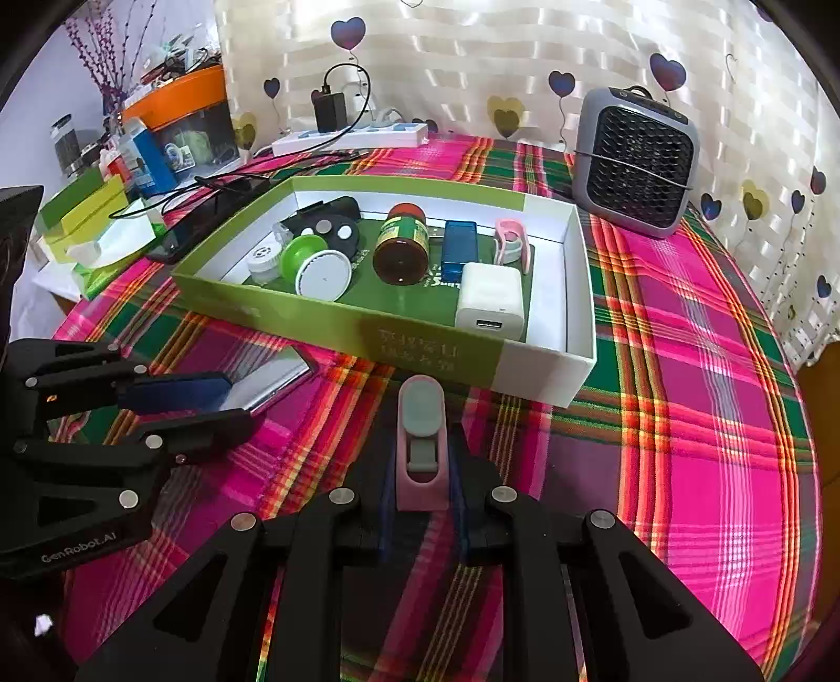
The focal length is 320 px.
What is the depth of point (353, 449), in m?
0.128
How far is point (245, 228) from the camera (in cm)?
21.3
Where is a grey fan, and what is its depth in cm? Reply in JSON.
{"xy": [638, 163], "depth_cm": 19.2}
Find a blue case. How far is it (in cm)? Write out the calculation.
Position in the image: (460, 249)
Endpoints: (442, 251), (478, 253)
Apparent span = √((478 - 442)² + (253 - 251)²) = 36 px
Real span ≈ 2.2 cm
Distance = focal length × real span / apparent span = 320 × 2.2 / 36 = 19.6 cm
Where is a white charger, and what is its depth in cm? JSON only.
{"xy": [491, 302], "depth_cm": 14.8}
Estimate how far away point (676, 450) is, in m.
0.114
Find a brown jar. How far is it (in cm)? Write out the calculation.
Position in the image: (402, 247)
Endpoints: (375, 244), (429, 244)
Apparent span = 429 - 375 = 54 px
Real span ≈ 3.0 cm
Distance = focal length × real span / apparent span = 320 × 3.0 / 54 = 17.8 cm
